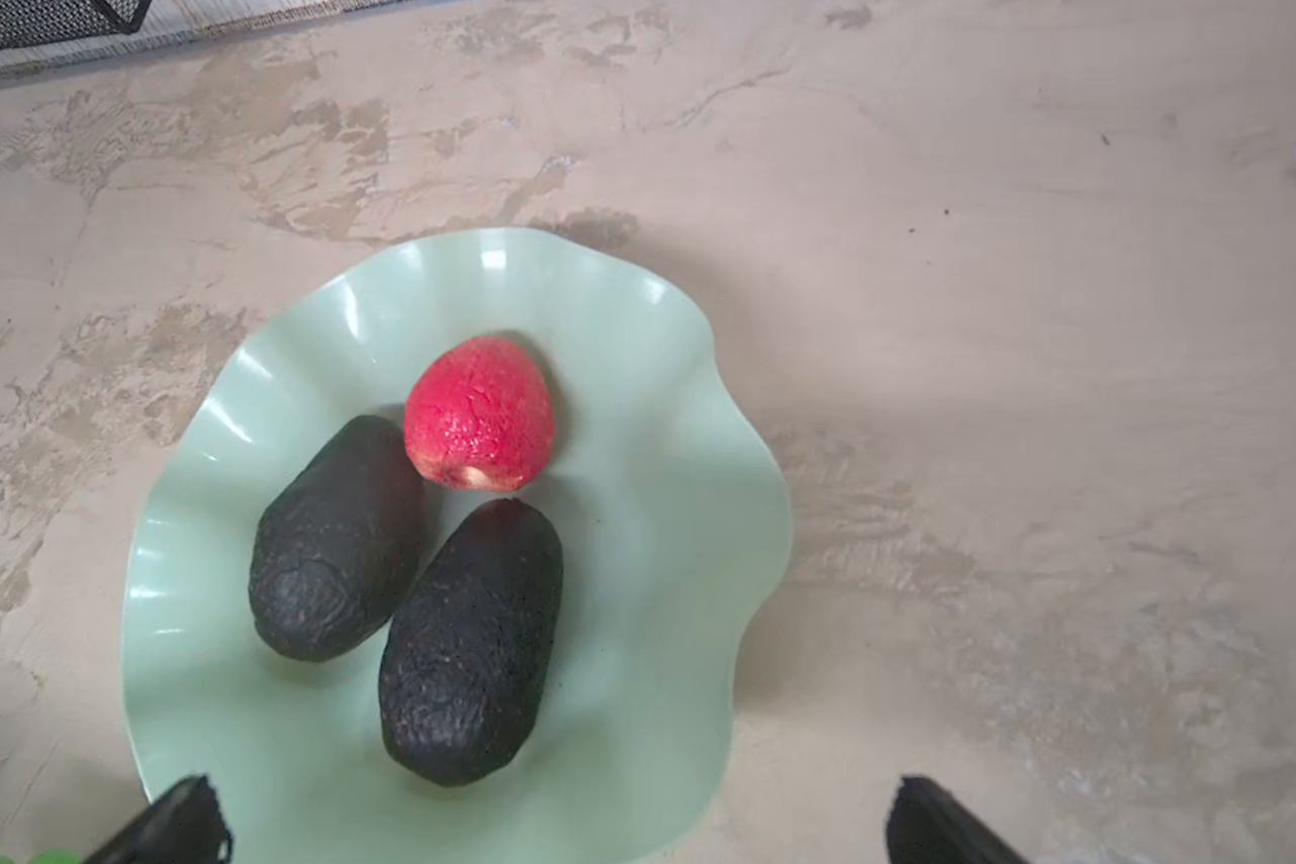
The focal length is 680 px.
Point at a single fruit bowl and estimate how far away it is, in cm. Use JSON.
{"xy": [655, 595], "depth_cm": 24.1}
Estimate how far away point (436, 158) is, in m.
0.390
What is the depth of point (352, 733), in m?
0.253
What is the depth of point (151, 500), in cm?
25.7
